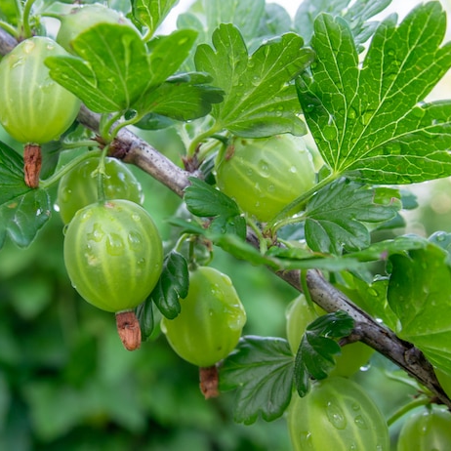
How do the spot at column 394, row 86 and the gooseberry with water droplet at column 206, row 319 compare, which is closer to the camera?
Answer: Should be the spot at column 394, row 86.
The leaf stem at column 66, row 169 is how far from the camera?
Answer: It's 18.8 cm away.
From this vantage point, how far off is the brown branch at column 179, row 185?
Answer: It's 18.9 cm away.
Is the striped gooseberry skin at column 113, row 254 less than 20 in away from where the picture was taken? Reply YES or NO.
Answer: YES
